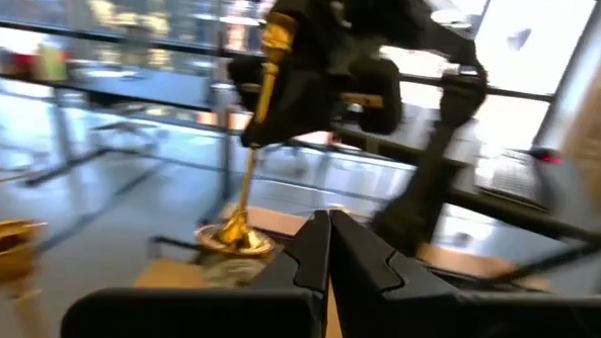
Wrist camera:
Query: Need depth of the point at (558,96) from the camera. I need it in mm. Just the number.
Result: 3006
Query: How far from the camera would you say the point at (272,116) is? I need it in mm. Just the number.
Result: 277
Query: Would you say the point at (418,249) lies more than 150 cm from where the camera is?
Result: no
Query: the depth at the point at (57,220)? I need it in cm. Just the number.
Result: 200.6
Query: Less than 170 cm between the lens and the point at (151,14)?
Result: no
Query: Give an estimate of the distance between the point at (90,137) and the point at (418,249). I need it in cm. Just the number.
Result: 335.1
